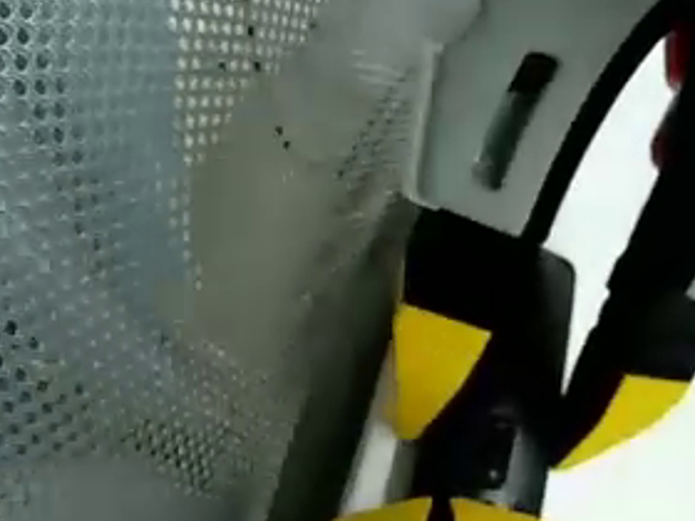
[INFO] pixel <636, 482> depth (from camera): 14 cm
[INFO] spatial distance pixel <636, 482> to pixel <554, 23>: 14 cm
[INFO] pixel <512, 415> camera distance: 14 cm
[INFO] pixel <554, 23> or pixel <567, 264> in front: pixel <554, 23>
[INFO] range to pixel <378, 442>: 14 cm
